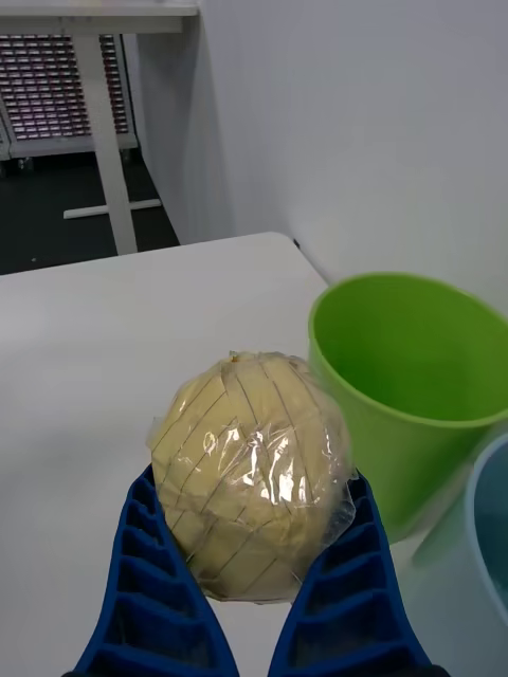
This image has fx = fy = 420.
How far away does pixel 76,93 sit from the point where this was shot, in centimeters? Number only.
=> 296
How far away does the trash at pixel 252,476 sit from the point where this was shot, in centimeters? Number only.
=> 10
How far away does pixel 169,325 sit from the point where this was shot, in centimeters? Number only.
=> 65
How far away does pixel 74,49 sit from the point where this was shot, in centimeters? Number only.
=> 113
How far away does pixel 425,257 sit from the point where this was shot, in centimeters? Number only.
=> 50
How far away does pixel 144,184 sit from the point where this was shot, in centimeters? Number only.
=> 298
